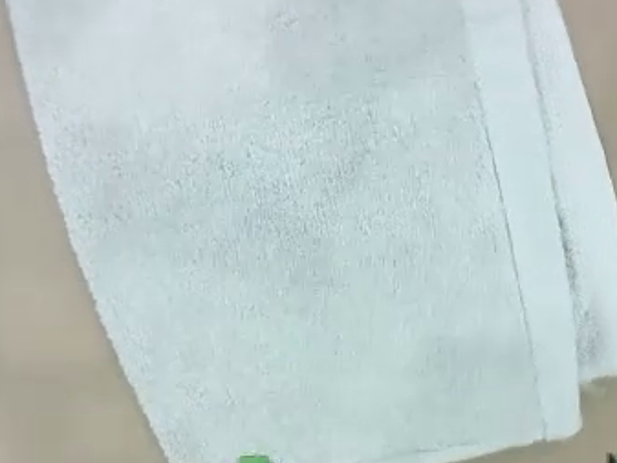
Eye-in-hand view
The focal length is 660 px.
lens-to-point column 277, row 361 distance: 234 millimeters
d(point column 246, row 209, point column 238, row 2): 69 millimeters
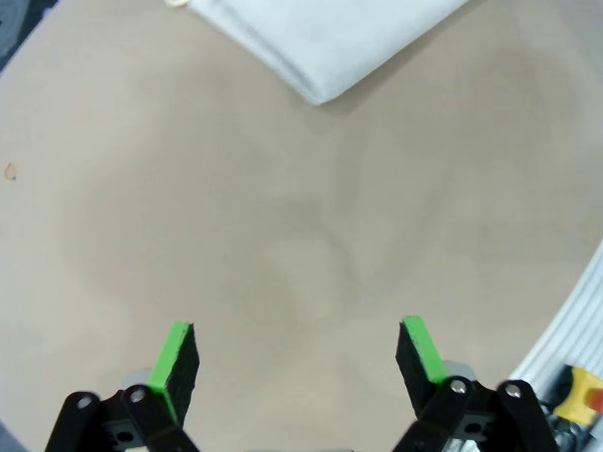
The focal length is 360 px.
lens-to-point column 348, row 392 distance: 286 millimeters
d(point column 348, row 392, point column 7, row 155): 388 millimeters
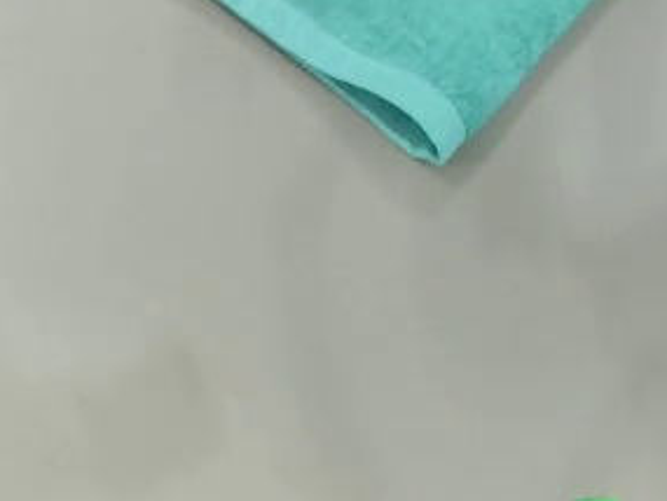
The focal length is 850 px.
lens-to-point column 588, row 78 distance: 413 millimeters
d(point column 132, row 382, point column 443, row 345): 129 millimeters
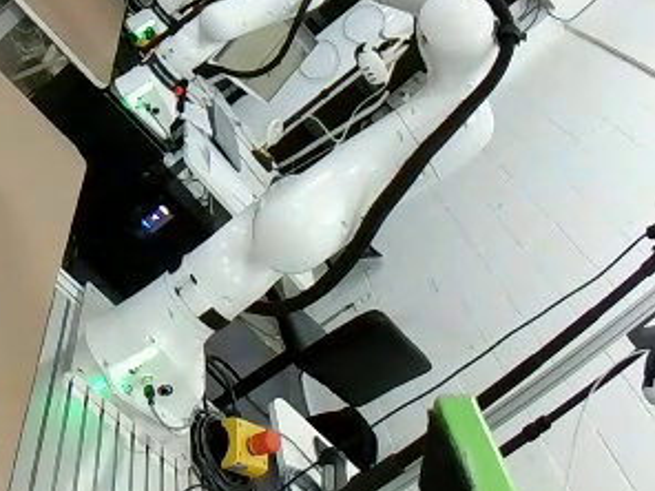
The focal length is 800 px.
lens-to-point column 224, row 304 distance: 1068 millimeters
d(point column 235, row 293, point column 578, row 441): 1868 millimeters
